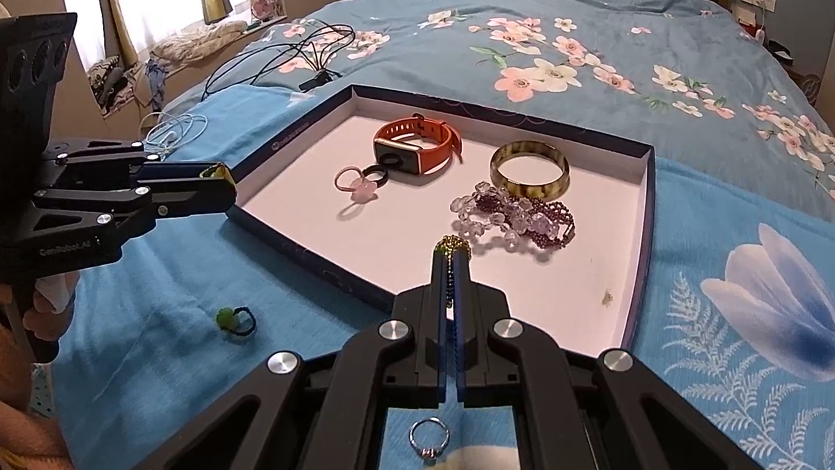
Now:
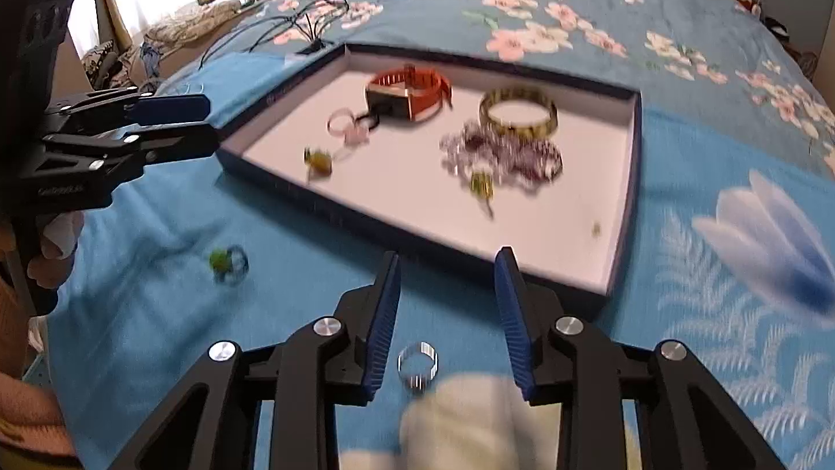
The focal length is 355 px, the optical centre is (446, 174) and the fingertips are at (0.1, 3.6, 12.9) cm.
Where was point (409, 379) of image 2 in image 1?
[421, 449]
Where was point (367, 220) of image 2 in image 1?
[377, 290]
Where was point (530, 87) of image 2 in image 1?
[542, 142]
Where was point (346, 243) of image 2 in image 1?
[356, 311]
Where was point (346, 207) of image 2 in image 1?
[356, 274]
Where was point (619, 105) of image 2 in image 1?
[632, 161]
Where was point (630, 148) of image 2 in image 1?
[642, 208]
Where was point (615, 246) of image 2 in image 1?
[626, 315]
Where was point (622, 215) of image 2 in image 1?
[633, 281]
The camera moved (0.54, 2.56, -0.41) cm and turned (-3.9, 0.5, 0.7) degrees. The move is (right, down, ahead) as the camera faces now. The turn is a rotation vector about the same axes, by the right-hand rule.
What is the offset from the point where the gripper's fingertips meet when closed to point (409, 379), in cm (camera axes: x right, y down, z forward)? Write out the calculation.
Same point in image 1: (421, 449)
Lens distortion: too large to triangulate
Depth: about 14.0 cm
Right of the camera: about -1.6 cm
Down from the camera: about 9.2 cm
From the fingertips = (right, down, depth) - fingertips = (-1.6, 9.2, 14.0) - (0.1, 3.6, 12.9) = (-1.7, 5.6, 1.1) cm
Between the fingers? no
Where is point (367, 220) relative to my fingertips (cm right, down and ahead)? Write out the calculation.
Same point in image 1: (377, 290)
Lens distortion: too large to triangulate
Depth: about 17.8 cm
Right of the camera = (x - centre x) * depth / focal length = (367 - 446) * 17.8 / 355 = -4.0 cm
Down from the camera = (y - centre y) * depth / focal length = (220 - 174) * 17.8 / 355 = 2.3 cm
From the fingertips = (right, down, depth) - fingertips = (-4.0, 2.3, 17.8) - (0.1, 3.6, 12.9) = (-4.1, -1.3, 4.9) cm
Between the fingers? no
